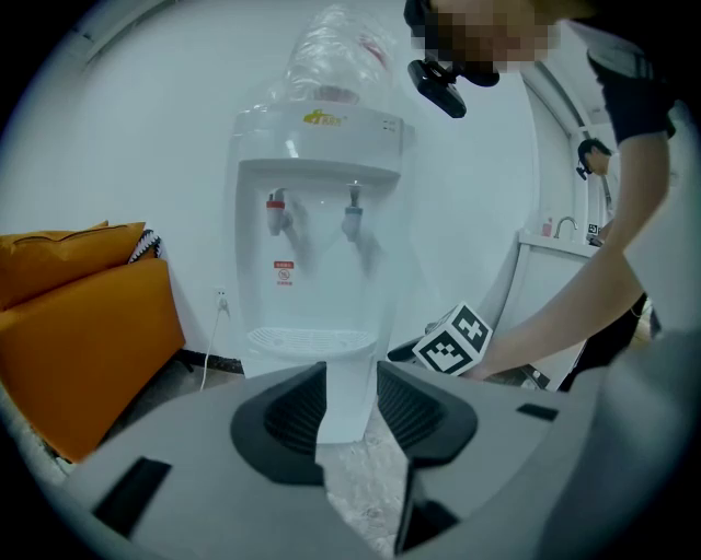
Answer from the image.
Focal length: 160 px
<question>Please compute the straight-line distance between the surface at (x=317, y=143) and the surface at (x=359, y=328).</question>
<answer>31.6 cm</answer>
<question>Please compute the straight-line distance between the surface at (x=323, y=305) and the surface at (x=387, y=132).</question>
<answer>30.1 cm</answer>
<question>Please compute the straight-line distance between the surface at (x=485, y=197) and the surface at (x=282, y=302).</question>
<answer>84.6 cm</answer>
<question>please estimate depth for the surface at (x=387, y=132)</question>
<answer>19.4 cm</answer>
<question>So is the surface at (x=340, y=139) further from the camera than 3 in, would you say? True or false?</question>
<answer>true</answer>
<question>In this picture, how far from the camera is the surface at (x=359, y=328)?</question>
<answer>31.1 cm</answer>
